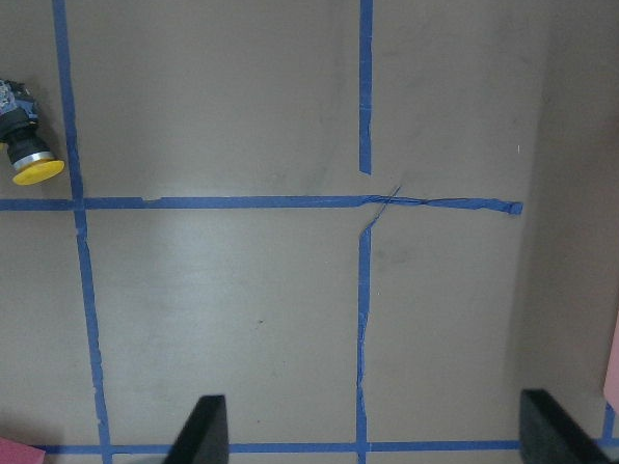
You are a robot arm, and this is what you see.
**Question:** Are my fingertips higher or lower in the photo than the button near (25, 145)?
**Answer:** Lower

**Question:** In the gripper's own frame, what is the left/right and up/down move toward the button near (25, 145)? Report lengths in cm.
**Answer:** 25.2 cm left, 10.0 cm up

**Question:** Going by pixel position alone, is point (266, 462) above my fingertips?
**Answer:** No

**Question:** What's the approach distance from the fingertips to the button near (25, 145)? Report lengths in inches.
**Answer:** About 8.6 in

